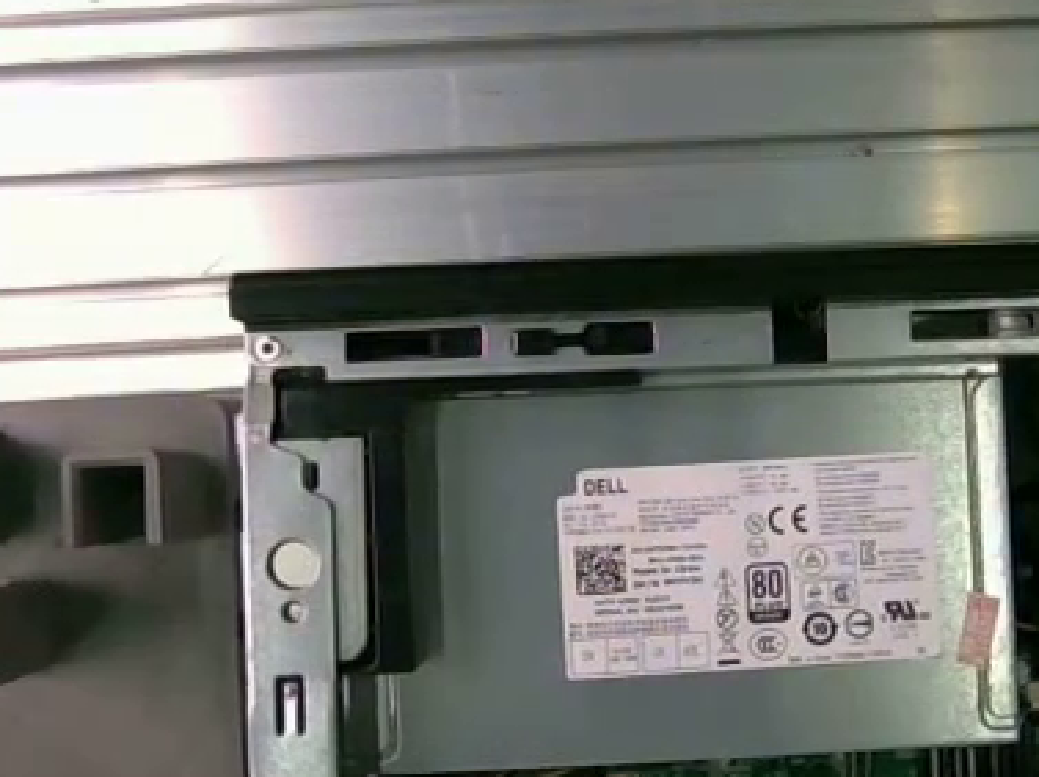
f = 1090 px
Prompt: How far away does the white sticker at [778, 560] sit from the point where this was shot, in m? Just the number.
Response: 0.224

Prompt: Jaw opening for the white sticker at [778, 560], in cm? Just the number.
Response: 4.2

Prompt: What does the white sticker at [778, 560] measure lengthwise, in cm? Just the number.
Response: 7.7

